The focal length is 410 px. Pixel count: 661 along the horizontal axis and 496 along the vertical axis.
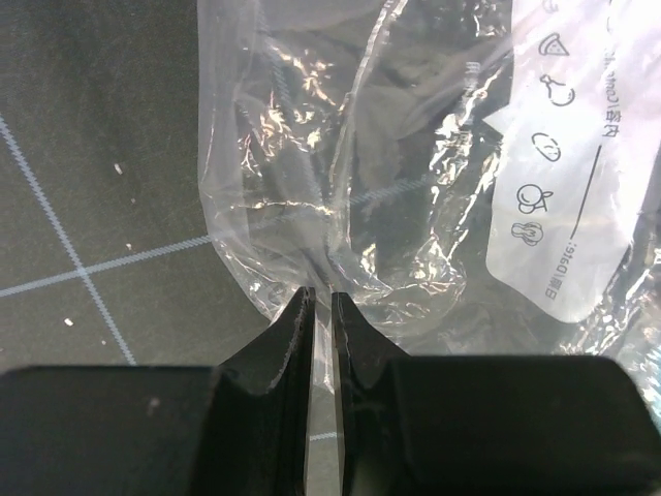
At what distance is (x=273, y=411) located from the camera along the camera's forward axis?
47 mm

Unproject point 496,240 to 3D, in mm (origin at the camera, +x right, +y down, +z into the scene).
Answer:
(60, -4, 148)

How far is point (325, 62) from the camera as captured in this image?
5.14 inches

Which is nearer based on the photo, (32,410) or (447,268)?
(32,410)

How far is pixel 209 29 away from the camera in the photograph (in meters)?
0.130

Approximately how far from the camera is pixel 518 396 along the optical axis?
32mm

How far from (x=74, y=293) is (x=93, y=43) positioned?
0.100 metres

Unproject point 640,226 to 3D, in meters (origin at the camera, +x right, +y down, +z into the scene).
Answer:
(0.110, -0.008, 0.143)

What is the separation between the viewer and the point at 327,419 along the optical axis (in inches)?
7.44

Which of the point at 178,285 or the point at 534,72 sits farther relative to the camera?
the point at 178,285

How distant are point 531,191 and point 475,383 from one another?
125 mm

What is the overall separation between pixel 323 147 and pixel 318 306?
6.1cm

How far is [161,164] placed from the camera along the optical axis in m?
0.148

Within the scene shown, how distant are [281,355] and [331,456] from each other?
0.453 feet

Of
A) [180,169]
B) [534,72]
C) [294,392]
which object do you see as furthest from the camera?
[180,169]

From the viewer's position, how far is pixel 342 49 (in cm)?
12.9

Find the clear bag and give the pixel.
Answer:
(392,155)

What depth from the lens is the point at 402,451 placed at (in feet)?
0.108
